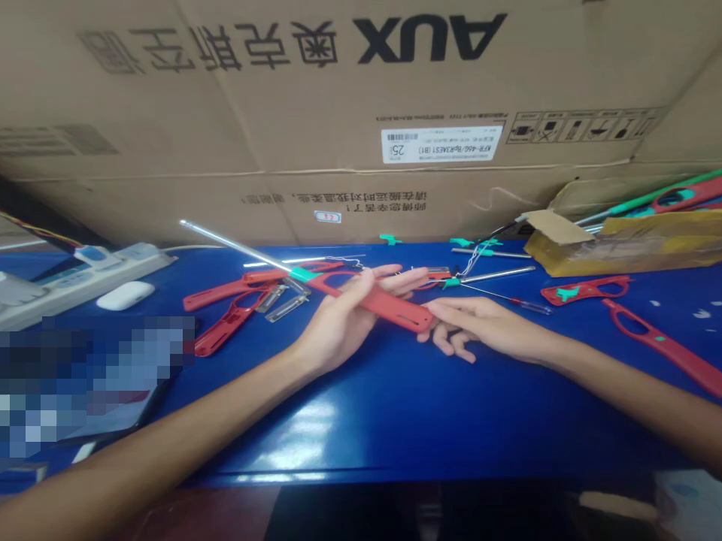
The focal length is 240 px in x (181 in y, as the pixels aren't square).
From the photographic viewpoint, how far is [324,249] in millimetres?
462

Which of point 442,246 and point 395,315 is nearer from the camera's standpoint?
point 395,315

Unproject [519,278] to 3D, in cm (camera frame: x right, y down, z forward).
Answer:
(24.5, 1.7, 34.5)

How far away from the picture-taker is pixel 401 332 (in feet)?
0.864

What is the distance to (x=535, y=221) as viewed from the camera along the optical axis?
12.43 inches

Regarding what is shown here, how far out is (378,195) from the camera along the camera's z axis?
36.9 centimetres

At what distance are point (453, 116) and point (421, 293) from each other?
0.947 feet

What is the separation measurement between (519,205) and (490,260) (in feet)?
0.408

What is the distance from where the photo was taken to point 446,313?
23.8 cm

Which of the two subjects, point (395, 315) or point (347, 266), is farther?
point (347, 266)

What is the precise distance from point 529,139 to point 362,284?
31.1 centimetres

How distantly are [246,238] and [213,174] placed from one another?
148mm

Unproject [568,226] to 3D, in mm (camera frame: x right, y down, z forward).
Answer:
(283, -79, 296)

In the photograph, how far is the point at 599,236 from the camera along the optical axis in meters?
0.273

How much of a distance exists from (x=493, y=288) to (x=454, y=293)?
0.192 feet

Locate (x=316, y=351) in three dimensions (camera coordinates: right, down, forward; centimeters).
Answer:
(-3.8, 9.4, 21.7)

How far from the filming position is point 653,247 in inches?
11.00

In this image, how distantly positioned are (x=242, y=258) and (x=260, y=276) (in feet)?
0.429

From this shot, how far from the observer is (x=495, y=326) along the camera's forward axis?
219 mm

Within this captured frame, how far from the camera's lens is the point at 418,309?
24.8 centimetres
